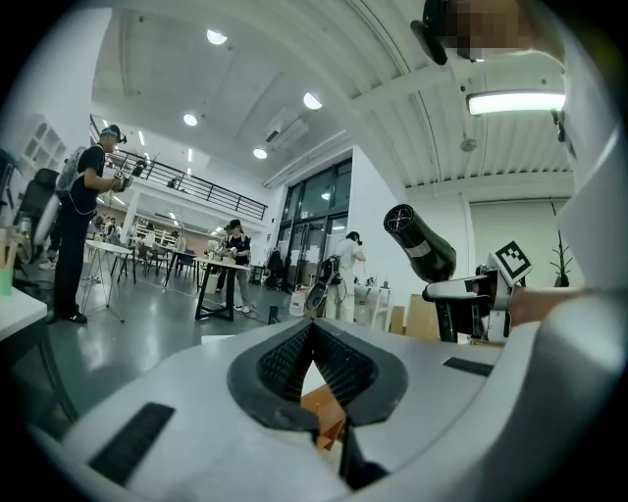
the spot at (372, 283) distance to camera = 2.2 m
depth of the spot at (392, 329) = 2.1 m
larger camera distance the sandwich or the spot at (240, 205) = sandwich not found
